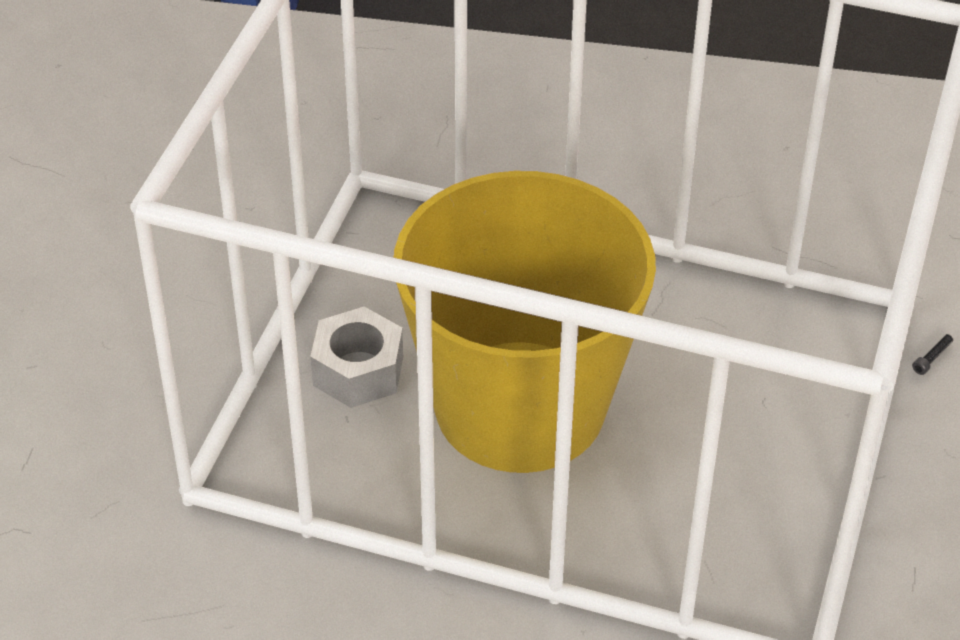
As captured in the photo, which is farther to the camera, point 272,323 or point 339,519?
point 272,323

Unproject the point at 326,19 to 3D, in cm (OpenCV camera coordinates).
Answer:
(-7.0, -13.7, 90.9)

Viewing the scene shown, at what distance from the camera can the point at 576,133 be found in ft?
2.53

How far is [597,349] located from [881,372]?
0.426ft

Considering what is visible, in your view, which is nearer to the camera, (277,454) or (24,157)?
(277,454)

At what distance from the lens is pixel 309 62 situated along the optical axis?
88.8cm

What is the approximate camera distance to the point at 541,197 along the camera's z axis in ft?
2.39

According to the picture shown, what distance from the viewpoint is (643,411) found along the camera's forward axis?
749 millimetres

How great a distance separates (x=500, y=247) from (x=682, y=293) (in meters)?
0.09

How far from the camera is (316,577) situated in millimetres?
697

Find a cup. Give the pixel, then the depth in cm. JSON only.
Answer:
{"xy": [538, 254], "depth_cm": 74.2}

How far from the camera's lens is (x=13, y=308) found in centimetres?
78.4

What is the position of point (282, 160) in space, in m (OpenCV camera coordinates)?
(-0.084, -0.068, 0.844)

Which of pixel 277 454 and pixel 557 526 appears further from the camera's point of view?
pixel 277 454

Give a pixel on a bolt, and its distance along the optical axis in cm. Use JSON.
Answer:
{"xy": [931, 355], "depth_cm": 76.3}

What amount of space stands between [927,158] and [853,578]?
15.8cm

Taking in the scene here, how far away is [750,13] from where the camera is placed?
7.783 feet

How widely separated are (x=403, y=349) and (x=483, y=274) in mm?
49

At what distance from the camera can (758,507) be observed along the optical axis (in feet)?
2.36
